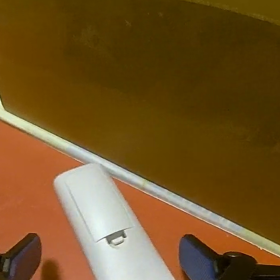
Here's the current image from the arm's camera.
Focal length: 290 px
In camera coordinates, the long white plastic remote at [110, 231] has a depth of 15.7 cm.
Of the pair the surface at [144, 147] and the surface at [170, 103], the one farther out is the surface at [144, 147].
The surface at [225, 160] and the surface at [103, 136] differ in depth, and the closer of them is the surface at [225, 160].
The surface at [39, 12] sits 16.4 cm from the camera.
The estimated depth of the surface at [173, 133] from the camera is 16.6 cm.
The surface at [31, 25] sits 17.5 cm from the camera.
